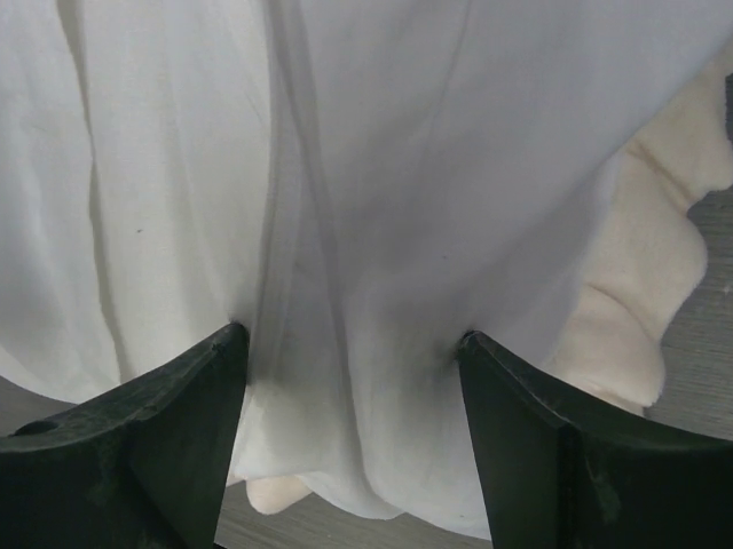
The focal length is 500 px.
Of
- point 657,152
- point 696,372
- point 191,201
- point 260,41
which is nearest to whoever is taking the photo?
point 260,41

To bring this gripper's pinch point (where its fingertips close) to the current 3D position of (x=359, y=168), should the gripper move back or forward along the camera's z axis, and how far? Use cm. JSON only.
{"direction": "back", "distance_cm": 3.2}

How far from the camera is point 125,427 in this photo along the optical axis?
7.4 cm

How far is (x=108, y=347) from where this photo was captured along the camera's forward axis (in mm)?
161

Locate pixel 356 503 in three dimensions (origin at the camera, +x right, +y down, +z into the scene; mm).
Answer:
(-3, 77, 164)

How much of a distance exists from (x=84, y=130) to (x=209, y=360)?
7.2cm

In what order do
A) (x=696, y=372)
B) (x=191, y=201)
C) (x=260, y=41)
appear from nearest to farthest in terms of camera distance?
(x=260, y=41), (x=191, y=201), (x=696, y=372)

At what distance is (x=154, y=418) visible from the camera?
0.082 metres

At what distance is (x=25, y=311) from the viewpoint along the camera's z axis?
0.545ft

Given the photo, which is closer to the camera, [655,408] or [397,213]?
[397,213]

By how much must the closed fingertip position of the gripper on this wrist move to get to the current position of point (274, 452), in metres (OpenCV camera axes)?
(-0.024, 0.036, 0.005)

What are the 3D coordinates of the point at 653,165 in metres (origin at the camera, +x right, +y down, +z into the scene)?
(0.089, -0.034, 0.155)

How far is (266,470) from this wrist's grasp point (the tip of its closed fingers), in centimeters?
5.2

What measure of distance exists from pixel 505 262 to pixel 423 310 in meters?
0.026

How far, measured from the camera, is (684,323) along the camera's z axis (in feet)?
0.802

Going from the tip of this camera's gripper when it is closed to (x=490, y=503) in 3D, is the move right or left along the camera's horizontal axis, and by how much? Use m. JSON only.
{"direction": "right", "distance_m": 0.033}

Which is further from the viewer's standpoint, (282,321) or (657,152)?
(657,152)

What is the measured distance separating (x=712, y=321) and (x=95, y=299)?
0.267m

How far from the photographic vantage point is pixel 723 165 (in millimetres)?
155

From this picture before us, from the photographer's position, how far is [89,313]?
157 millimetres

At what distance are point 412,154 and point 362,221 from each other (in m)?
0.020

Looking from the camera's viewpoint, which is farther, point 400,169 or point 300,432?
point 300,432

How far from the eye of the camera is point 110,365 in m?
0.165

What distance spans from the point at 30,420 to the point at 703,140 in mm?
645

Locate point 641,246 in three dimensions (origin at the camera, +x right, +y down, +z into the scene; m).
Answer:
(0.089, -0.009, 0.160)

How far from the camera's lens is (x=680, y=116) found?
150mm

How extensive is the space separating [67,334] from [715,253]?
0.904 ft
